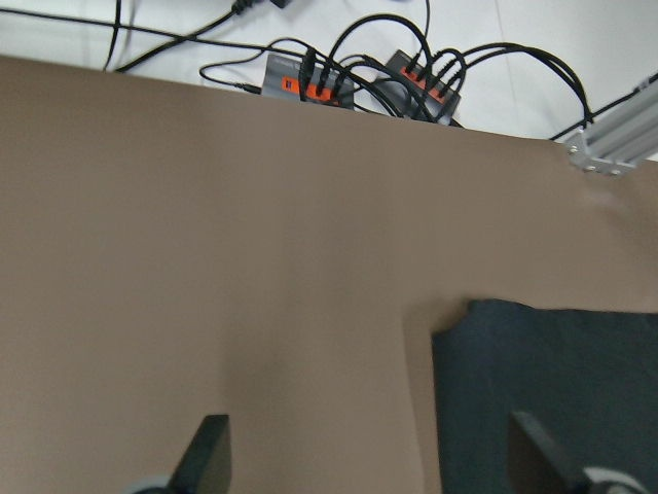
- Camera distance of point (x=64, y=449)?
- 26.2 centimeters.
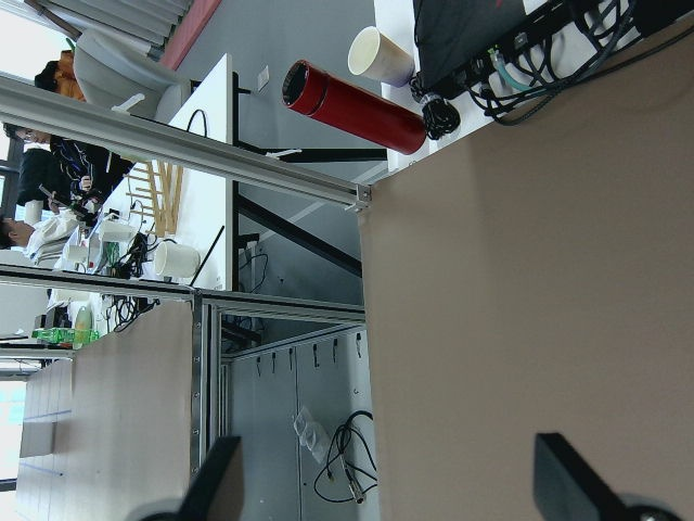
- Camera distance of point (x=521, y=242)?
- 55.3 centimeters.
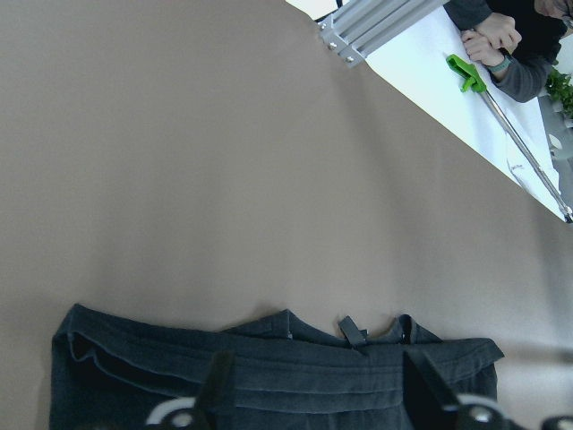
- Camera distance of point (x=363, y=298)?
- 43.3 centimeters.
